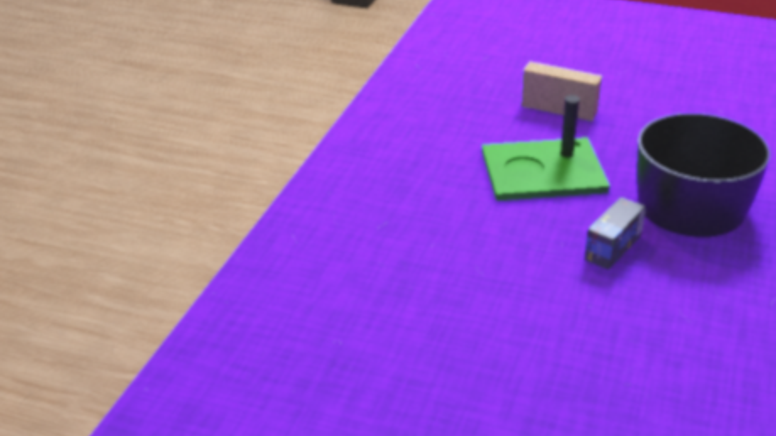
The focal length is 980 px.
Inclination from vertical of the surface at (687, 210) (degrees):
7°
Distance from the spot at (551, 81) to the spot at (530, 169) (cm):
12 centimetres
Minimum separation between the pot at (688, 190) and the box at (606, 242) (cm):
2 centimetres
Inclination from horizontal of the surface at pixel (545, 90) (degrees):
90°
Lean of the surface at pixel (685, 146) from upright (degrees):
7°
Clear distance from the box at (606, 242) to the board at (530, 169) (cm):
5 centimetres
